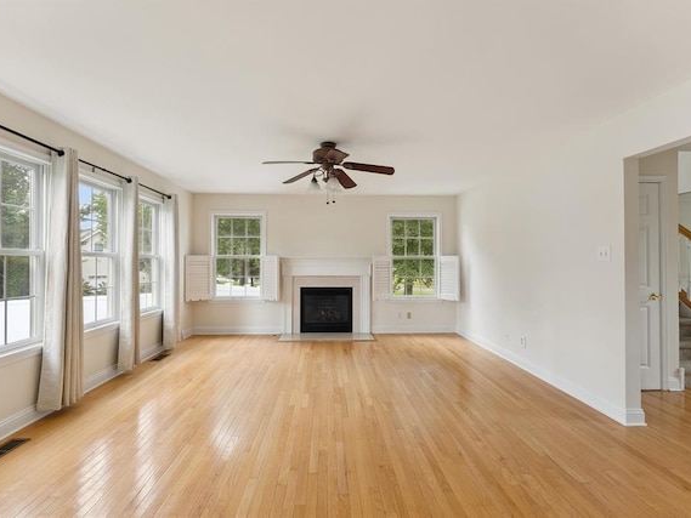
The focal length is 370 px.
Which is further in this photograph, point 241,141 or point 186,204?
point 186,204

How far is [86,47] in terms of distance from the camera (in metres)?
2.06

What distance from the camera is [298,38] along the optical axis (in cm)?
200

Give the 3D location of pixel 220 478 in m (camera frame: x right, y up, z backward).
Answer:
(-0.74, -1.30, -2.19)

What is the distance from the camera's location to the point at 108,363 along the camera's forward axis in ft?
13.2

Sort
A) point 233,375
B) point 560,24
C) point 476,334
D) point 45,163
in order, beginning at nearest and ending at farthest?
point 560,24 < point 45,163 < point 233,375 < point 476,334

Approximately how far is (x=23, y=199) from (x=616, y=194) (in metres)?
4.83

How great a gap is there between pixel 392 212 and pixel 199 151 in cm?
366

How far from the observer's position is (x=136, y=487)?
209 centimetres

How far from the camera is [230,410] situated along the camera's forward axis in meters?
3.20

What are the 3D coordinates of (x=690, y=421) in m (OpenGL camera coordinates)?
(2.74, -1.30, -3.05)

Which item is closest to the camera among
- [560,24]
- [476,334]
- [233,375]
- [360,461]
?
[560,24]

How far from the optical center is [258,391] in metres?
3.70

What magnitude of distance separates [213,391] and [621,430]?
351cm

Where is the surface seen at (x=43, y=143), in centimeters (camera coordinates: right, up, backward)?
(-247, 94, -299)

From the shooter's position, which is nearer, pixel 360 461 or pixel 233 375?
pixel 360 461

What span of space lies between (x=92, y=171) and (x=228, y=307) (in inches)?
133

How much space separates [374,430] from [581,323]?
7.28ft

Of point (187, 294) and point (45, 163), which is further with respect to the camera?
point (187, 294)

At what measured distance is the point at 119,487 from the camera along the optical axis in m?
2.09

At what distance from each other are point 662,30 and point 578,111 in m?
1.04

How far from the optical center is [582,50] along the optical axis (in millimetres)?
2116

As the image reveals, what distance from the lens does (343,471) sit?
2276 millimetres
